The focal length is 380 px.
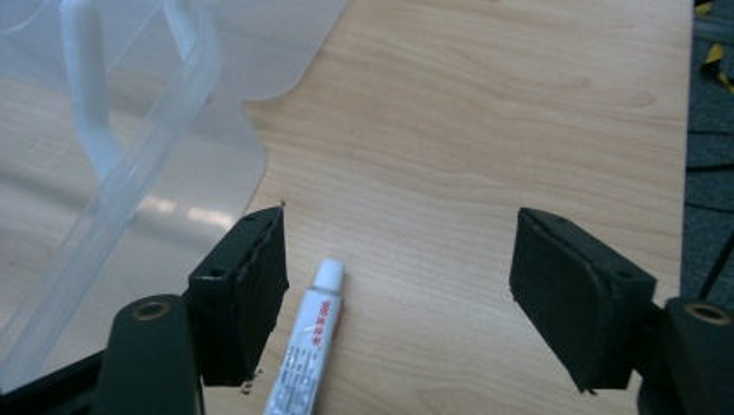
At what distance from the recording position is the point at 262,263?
0.083 m

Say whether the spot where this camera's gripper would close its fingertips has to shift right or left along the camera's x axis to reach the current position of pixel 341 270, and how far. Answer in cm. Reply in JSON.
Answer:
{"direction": "left", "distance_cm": 2.2}

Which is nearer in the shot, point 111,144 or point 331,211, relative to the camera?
point 331,211

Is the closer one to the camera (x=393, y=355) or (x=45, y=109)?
(x=393, y=355)

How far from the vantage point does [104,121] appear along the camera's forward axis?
0.261 metres

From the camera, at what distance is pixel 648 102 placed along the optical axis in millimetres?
253

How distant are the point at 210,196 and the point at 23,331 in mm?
125

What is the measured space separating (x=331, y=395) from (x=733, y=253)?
104.4 centimetres

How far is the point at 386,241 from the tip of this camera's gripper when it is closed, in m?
0.112

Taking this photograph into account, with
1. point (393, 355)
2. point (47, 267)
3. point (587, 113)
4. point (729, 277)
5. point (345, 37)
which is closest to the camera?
point (393, 355)

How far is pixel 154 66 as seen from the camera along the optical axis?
277 mm

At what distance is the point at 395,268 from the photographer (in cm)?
21.8

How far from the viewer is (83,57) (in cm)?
28.2

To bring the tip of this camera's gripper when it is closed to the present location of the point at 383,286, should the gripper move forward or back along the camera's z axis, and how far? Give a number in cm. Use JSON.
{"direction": "forward", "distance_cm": 10.2}

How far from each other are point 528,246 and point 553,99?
204 millimetres

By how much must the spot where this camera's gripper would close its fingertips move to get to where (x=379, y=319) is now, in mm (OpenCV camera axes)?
(-1, 53, 95)

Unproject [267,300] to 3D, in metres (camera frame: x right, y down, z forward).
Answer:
(-0.022, 0.021, 0.086)

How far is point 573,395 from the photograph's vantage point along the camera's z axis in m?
0.190

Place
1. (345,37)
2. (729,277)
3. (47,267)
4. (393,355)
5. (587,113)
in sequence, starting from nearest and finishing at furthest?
(393,355) < (47,267) < (587,113) < (345,37) < (729,277)

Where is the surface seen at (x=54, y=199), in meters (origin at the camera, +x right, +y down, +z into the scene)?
(-0.201, -0.006, 0.240)

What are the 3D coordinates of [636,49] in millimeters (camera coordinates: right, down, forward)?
(196, -116, 270)

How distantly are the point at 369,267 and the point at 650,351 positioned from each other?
0.525 feet

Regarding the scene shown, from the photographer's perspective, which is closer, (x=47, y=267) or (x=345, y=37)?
(x=47, y=267)

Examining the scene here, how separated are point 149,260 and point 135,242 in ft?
0.051

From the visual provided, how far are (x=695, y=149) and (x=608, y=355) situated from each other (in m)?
1.146

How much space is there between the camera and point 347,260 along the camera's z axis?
8.69 inches

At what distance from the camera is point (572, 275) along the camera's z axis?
0.077 meters
